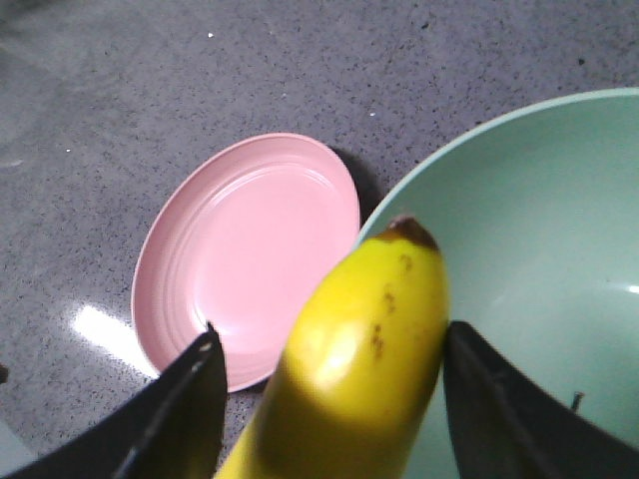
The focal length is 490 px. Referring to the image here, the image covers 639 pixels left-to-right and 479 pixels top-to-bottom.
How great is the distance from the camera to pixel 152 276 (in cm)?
40.3

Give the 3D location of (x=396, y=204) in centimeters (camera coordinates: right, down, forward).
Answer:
(3.3, -1.1, 21.8)

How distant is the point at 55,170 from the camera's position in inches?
23.87

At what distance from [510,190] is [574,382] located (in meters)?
0.09

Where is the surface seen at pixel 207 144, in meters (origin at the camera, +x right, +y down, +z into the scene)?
(-0.112, -0.082, 0.472)

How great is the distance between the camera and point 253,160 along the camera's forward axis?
1.303 ft

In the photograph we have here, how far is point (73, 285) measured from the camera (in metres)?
0.47

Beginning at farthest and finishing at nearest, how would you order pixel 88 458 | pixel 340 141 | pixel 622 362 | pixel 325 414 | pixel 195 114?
pixel 195 114 → pixel 340 141 → pixel 622 362 → pixel 325 414 → pixel 88 458

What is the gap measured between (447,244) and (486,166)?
0.04 metres

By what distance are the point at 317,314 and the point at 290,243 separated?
0.830ft

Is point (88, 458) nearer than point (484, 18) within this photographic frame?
Yes

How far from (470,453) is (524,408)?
1.7 cm

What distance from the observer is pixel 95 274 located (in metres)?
0.47

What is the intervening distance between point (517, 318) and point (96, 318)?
355 millimetres

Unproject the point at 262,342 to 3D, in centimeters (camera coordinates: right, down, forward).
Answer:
(-4.2, 7.7, 33.1)

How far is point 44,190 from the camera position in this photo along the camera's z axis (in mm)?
595

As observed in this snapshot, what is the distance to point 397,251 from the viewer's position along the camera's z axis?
106mm

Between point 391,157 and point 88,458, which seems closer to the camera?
point 88,458

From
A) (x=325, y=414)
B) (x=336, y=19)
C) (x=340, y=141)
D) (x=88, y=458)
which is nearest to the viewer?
(x=88, y=458)

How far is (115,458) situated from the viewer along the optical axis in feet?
0.22

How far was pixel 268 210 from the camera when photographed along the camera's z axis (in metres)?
0.38

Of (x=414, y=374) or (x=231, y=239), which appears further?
(x=231, y=239)

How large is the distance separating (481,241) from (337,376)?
162 millimetres
